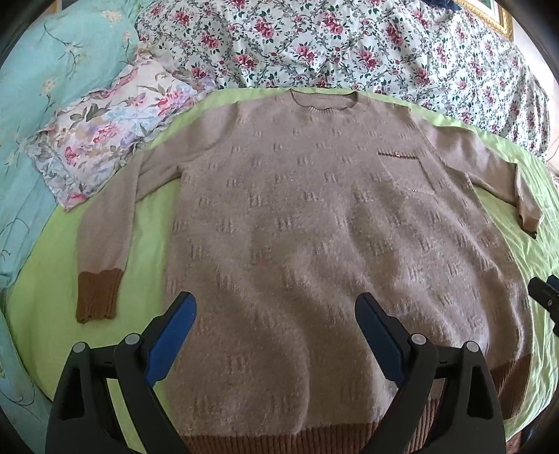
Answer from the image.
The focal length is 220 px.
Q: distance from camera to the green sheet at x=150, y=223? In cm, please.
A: Looks like 25.1 cm.
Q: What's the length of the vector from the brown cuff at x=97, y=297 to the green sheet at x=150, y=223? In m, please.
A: Roughly 0.121 m.
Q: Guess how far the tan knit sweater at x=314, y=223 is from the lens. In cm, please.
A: The tan knit sweater at x=314, y=223 sits about 23.2 cm away.
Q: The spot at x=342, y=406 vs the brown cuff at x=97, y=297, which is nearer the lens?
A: It's the spot at x=342, y=406.
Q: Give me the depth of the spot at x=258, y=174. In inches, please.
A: About 11.0 in.
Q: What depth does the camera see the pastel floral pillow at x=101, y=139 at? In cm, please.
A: About 27.3 cm.
